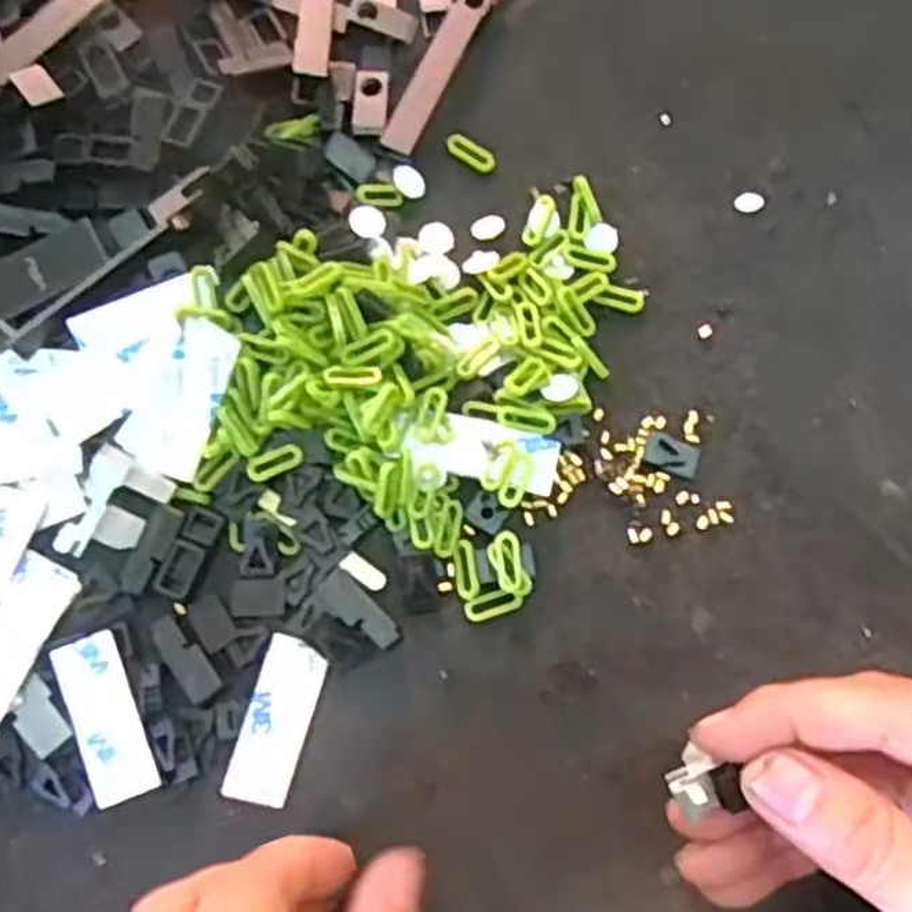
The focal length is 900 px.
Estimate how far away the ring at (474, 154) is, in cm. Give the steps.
Endpoints: (446, 137), (495, 169)
Real size ≈ 2.2 cm
Size in pixels = √((495 − 446)² + (169 − 137)²) = 59 px
Depth = focal length × real size ÷ size in pixels = 900 × 2.2 ÷ 59 = 33.6 cm
